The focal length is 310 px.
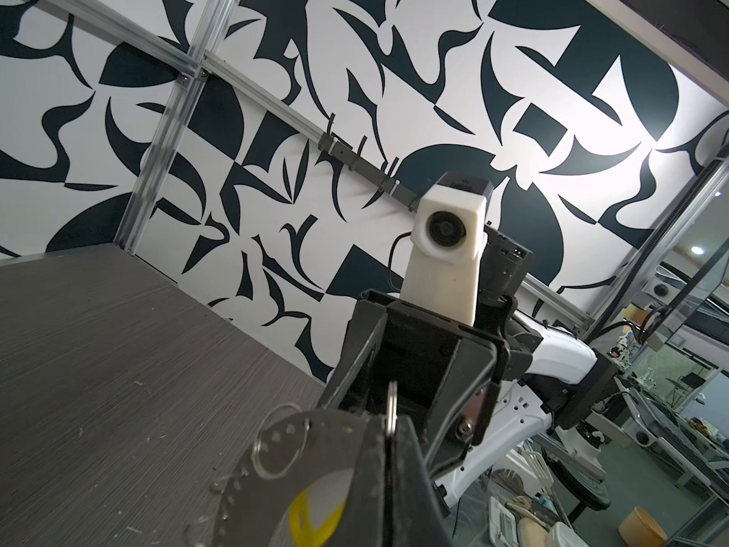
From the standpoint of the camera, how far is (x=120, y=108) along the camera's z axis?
2.003 feet

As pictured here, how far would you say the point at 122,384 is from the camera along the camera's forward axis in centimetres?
49.2

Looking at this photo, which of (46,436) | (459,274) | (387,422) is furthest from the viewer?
(46,436)

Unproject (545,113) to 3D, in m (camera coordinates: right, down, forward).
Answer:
(0.375, -0.310, 0.595)

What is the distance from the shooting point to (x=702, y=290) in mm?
492

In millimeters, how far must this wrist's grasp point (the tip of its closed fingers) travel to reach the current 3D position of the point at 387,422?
10

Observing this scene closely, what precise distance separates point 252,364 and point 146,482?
265 mm

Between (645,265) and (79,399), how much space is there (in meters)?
0.992

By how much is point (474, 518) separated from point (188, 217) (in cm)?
89.3

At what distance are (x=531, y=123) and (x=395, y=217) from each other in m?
0.337

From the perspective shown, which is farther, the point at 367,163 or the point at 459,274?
the point at 367,163

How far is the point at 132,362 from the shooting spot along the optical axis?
1.739 feet

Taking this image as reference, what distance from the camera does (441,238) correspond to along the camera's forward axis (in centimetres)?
15.7

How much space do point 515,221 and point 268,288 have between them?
1.966 feet

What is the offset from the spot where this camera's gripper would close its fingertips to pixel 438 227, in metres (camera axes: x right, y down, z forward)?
(0.033, -0.070, 0.059)

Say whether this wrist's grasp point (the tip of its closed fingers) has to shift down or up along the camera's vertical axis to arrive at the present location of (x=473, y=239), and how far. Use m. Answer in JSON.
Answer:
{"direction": "up", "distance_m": 0.063}

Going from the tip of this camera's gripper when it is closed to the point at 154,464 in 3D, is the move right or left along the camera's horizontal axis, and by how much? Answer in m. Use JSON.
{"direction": "left", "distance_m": 0.277}

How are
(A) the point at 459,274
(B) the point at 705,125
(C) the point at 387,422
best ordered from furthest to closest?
1. (B) the point at 705,125
2. (A) the point at 459,274
3. (C) the point at 387,422

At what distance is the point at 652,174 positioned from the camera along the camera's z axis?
585 mm

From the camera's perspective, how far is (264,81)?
2.210 feet

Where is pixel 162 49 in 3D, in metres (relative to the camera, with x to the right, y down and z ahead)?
(-0.369, -0.386, 0.575)

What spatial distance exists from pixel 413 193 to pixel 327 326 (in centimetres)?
36.8

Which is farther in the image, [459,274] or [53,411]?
[53,411]

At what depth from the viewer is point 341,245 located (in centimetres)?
72.5

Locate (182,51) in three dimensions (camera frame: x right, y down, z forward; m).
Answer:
(-0.357, -0.410, 0.614)

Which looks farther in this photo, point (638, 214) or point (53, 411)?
point (638, 214)

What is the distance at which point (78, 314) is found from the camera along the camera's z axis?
0.549 metres
